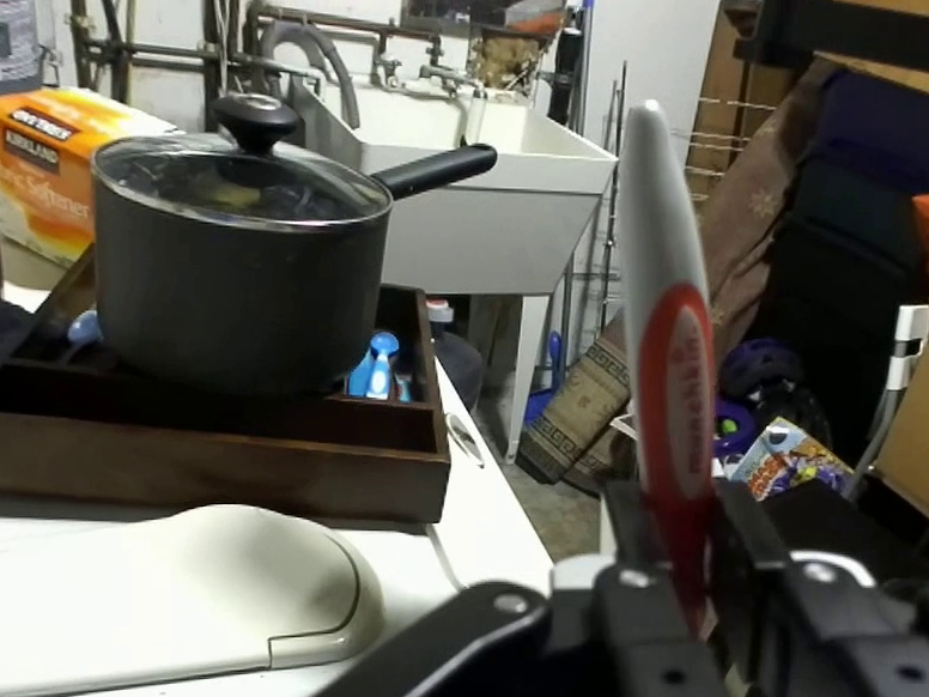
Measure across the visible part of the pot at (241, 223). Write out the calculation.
Real size ≈ 17.9 cm
Edges: (241, 394), (296, 148)
Apparent size = sqrt((296 - 241)^2 + (394 - 148)^2) = 252 px
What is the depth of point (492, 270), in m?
2.15
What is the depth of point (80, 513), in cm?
54.0
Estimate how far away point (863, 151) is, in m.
2.12
